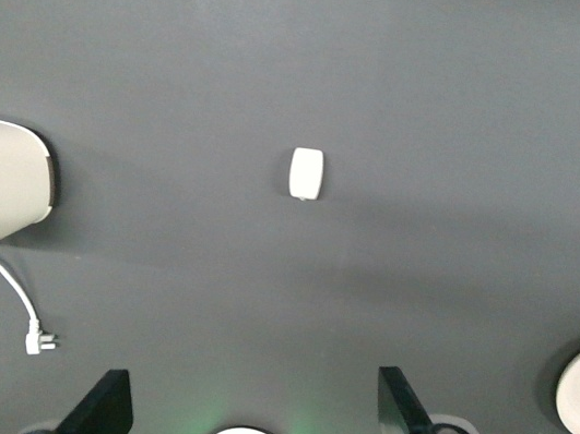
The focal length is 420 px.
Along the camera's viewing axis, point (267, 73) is 0.518 m out.
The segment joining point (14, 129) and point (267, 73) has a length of 0.326 m.
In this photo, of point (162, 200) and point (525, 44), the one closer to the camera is point (525, 44).
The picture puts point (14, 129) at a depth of 0.530 m.
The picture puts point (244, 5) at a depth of 0.498 m.
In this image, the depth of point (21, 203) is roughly 0.508 m.
